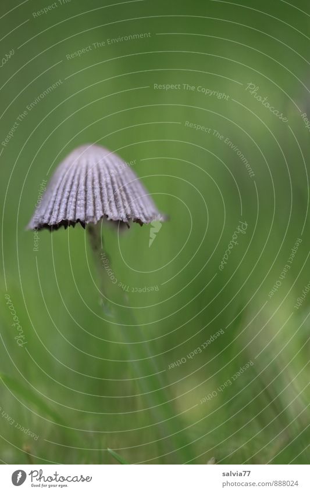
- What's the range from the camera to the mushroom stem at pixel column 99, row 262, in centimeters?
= 10.3
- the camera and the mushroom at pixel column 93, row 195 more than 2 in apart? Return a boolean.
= true
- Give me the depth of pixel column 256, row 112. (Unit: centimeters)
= 12.8
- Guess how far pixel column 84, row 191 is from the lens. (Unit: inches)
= 3.9
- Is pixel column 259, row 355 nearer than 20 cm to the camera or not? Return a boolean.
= true
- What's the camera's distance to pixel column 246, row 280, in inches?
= 4.6
